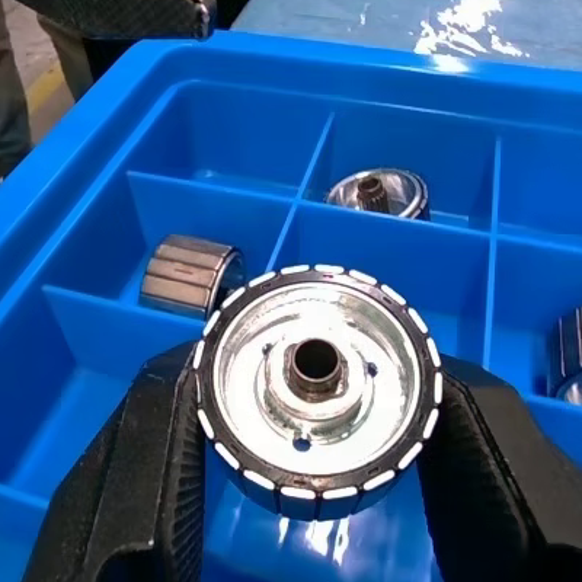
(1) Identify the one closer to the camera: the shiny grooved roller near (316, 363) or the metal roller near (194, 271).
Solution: shiny grooved roller
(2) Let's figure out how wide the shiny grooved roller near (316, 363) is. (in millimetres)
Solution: 36
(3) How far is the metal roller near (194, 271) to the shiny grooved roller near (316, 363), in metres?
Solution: 0.07
